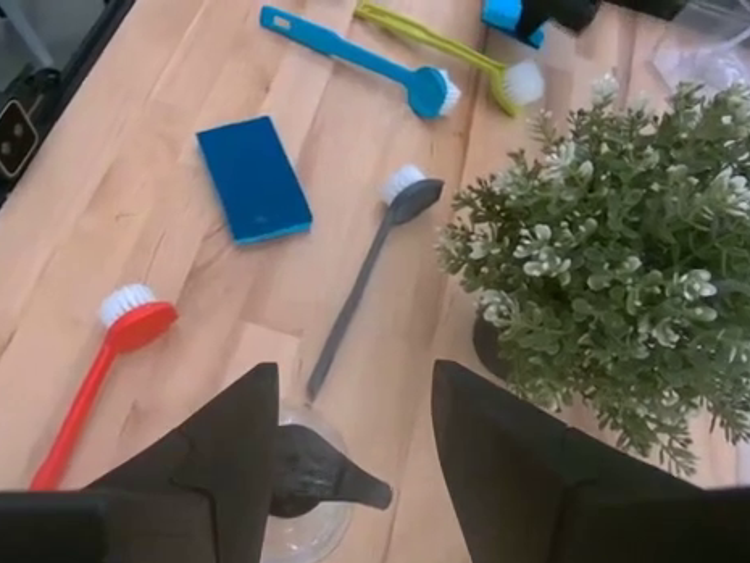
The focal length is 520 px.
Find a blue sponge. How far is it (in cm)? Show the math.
Position in the image: (262, 199)
Opposite edges: (219, 194), (291, 168)
Apparent size = √((291 − 219)² + (194 − 168)²) = 77 px
Physical size ≈ 6.2 cm
Depth = focal length × physical size ÷ apparent size = 520 × 6.2 ÷ 77 = 41.9 cm
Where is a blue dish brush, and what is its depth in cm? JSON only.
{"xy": [434, 95], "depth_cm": 45.3}
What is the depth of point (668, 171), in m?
0.204
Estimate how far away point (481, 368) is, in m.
0.383
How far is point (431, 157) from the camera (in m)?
0.457
